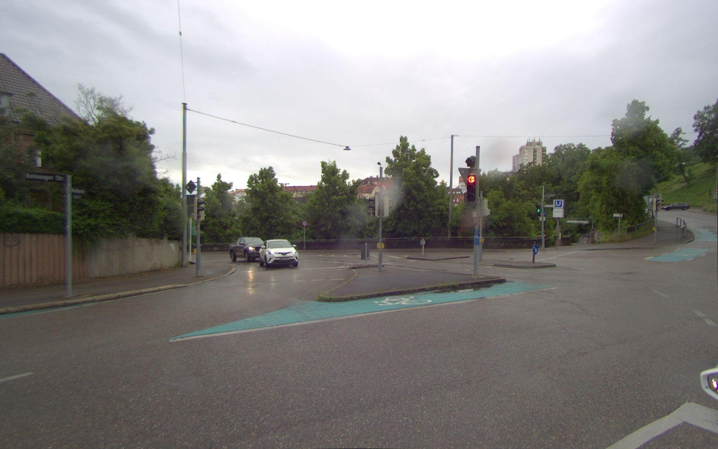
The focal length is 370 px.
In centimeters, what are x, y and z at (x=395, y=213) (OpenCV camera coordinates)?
(323, -131, 3548)

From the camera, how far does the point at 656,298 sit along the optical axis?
7846 millimetres

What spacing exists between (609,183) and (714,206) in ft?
145

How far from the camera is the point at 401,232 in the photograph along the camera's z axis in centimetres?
3531

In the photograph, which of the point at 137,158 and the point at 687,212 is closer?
the point at 137,158

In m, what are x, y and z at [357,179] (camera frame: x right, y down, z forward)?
(-0.49, -5.02, 40.13)

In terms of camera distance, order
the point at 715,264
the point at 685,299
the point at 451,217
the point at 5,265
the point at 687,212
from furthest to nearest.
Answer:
1. the point at 687,212
2. the point at 451,217
3. the point at 715,264
4. the point at 5,265
5. the point at 685,299

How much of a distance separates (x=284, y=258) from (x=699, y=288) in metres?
16.7

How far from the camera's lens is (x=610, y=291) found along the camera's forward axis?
8.79 metres

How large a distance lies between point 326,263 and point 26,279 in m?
11.8

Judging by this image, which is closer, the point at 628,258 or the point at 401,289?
the point at 401,289

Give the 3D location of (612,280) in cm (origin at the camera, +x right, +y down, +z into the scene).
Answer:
(716, 146, 1052)

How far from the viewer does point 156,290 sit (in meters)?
10.5

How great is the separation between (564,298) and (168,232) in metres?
18.4

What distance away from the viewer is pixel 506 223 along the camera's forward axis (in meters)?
29.6

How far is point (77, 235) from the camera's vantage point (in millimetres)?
13111

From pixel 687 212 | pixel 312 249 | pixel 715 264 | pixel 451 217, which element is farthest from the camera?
pixel 687 212

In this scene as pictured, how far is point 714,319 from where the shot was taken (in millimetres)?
6074

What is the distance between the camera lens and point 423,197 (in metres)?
33.3

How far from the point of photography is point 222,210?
4877cm

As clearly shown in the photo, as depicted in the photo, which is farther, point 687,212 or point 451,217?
point 687,212

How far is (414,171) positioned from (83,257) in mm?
26021

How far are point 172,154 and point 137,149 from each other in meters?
2.63
